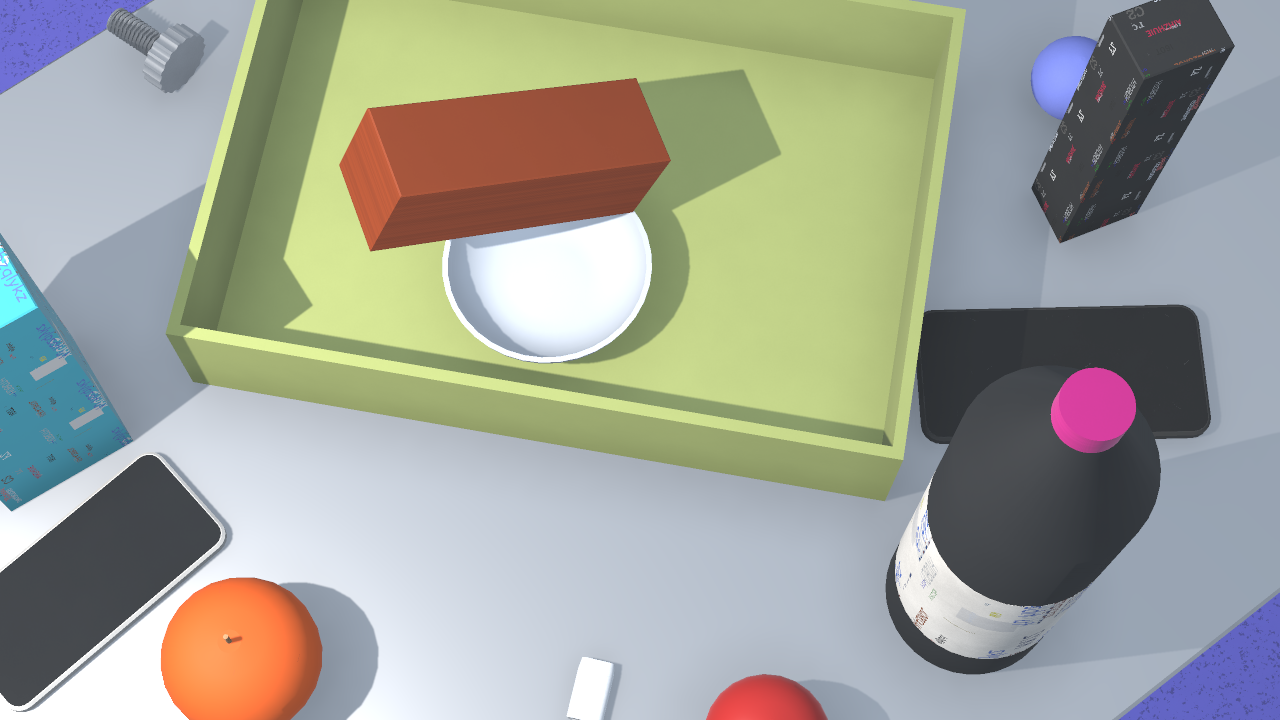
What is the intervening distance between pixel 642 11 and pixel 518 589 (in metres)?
0.34

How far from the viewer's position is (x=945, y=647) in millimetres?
1050

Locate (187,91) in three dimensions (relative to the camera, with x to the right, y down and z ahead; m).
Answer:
(-0.259, -0.154, 1.197)

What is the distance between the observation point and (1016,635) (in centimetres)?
100.0

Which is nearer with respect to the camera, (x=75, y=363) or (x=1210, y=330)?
(x=75, y=363)

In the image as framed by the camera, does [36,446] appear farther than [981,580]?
Yes

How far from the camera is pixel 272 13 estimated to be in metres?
1.15

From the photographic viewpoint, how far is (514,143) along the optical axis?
3.483 ft

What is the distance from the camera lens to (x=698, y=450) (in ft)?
3.59

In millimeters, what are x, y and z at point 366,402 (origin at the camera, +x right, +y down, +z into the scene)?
(-146, 23, 1117)

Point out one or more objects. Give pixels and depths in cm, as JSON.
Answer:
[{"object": "bolt", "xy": [160, 49], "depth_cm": 116.4}, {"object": "bottle", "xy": [1022, 515], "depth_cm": 85.8}]

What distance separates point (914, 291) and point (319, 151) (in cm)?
34.8

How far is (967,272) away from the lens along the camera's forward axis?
3.823 ft

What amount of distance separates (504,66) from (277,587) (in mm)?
338

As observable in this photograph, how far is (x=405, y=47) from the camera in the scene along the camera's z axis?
1.21 metres

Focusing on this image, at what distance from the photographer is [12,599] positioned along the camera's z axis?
1.09 metres

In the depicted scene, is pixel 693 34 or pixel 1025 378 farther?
pixel 693 34

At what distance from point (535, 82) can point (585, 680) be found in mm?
348
